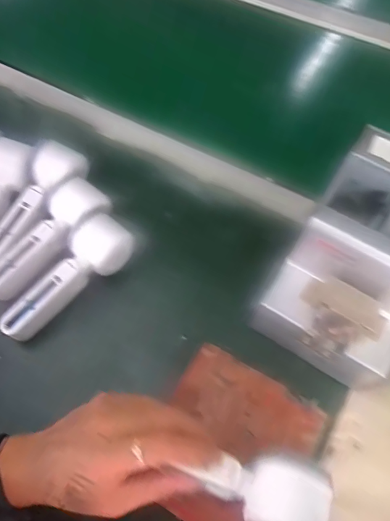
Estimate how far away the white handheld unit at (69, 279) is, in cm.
46.3
